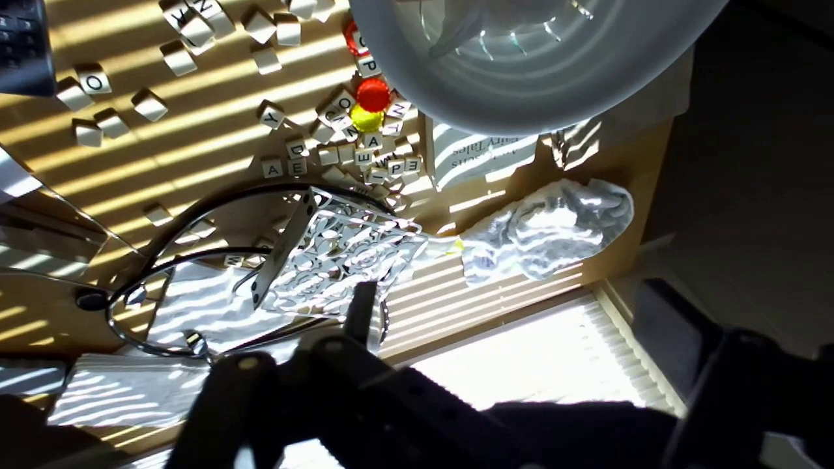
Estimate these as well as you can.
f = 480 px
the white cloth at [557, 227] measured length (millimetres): 259
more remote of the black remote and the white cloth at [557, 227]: white cloth
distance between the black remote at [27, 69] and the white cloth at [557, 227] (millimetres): 561
